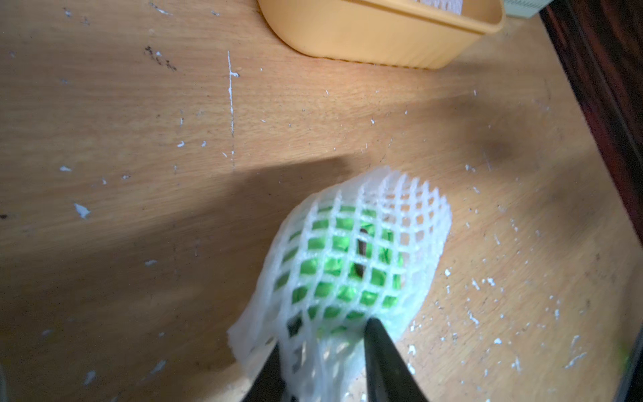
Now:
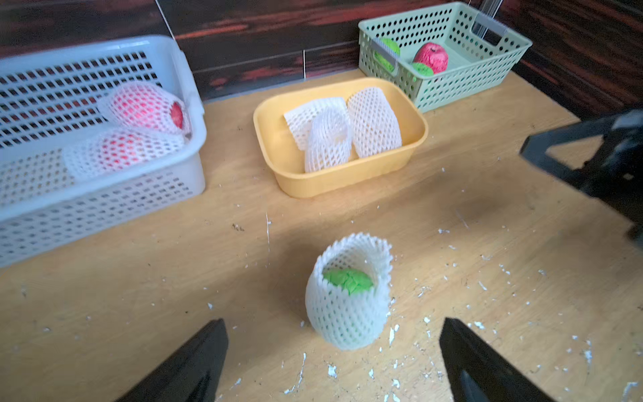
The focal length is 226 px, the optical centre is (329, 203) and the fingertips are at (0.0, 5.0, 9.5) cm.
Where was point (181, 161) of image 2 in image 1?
out of view
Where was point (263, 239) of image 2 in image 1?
[219, 100]
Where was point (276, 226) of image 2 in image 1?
[248, 86]
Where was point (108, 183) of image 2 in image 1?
out of view
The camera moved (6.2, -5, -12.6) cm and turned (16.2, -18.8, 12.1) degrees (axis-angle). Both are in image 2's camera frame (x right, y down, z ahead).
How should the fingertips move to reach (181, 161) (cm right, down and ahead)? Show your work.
In image 1: out of view, so can't triangulate
Estimated depth ≈ 23.4 cm
Right of the camera ≈ -15.4 cm
Down from the camera ≈ -4.0 cm
Offset = (right, down, depth) − fingertips = (-15.4, -4.0, 23.4) − (0.0, 5.0, 9.5) = (-15.4, -9.0, 13.9) cm
Between the fingers? no
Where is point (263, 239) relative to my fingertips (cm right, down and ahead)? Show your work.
In image 1: (219, 100)
Lens distortion: small, but non-square pixels can throw off triangulation
Estimated depth ≈ 30.0 cm
Right of the camera ≈ -8.8 cm
Down from the camera ≈ 4.4 cm
Offset = (right, down, depth) − fingertips = (-8.8, 4.4, 30.0) − (0.0, 5.0, 9.5) = (-8.8, -0.6, 20.5) cm
Between the fingers? no
